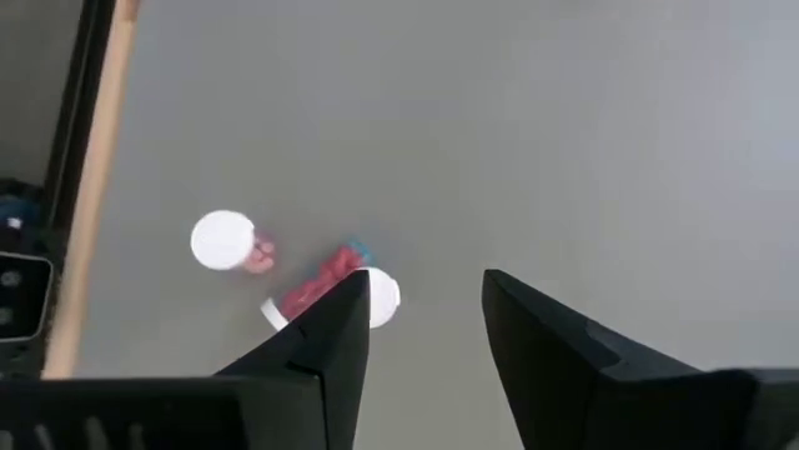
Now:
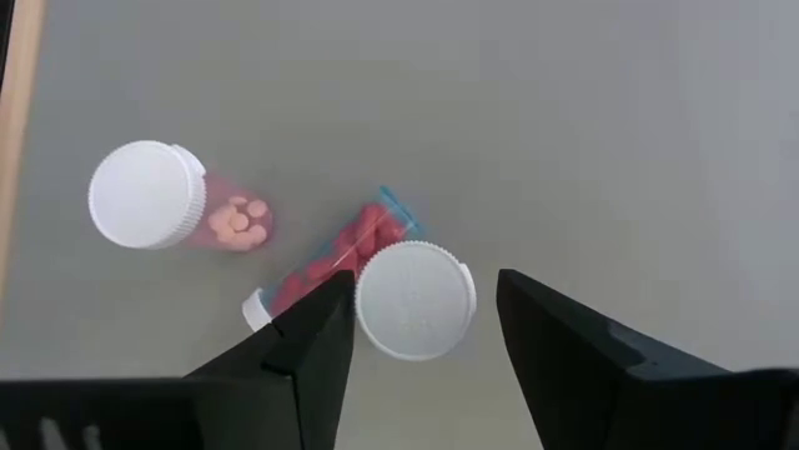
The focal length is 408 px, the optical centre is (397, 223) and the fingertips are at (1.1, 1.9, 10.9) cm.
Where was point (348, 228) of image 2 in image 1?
[328, 260]
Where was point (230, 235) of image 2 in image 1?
[251, 263]
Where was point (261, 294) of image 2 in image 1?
[273, 301]
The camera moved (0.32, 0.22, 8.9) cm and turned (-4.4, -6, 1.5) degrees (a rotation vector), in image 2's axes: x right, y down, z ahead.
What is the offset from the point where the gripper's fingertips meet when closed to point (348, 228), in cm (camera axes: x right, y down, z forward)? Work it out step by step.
In image 1: (328, 260)
Lens distortion: small
With the camera's turn undone = (328, 260) rotated by (4.4, 6, -1.5) degrees = (372, 229)
Disparity in x = 372 - 348 = 24 px
Pixels from centre = 372 - 397 = -25 px
Depth = (focal length × move right - pixels from centre × move ahead) / disparity = (408 × 0.32 - (-25) × 8.9) / 24 = (130.56 - (-222.5)) / 24 = 353.06 / 24 = 14.7 cm
Right of the camera = (x - centre x) × depth / focal length = (348 - 397) × 14.7 / 408 = -1.8 cm
Down from the camera = (y - centre y) × depth / focal length = (228 - 223) × 14.7 / 408 = 0.2 cm
Offset = (right, down, depth) - fingertips = (-1.8, 0.2, 14.7) - (1.1, 1.9, 10.9) = (-2.9, -1.7, 3.8) cm
If I closed now, would that point be between the fingertips? no
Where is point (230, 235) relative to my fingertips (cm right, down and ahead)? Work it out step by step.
In image 1: (251, 263)
Lens distortion: small
With the camera's turn undone = (251, 263) rotated by (4.4, 6, -1.5) degrees = (299, 234)
Disparity in x = 299 - 230 = 69 px
Pixels from centre = 299 - 397 = -98 px
Depth = (focal length × move right - pixels from centre × move ahead) / disparity = (408 × 0.32 - (-98) × 8.9) / 69 = (130.56 - (-872.2)) / 69 = 1002.76 / 69 = 14.5 cm
Right of the camera = (x - centre x) × depth / focal length = (230 - 397) × 14.5 / 408 = -5.9 cm
Down from the camera = (y - centre y) × depth / focal length = (235 - 223) × 14.5 / 408 = 0.4 cm
Offset = (right, down, depth) - fingertips = (-5.9, 0.4, 14.5) - (1.1, 1.9, 10.9) = (-7.0, -1.5, 3.6) cm
If I closed now, would that point be between the fingertips? no
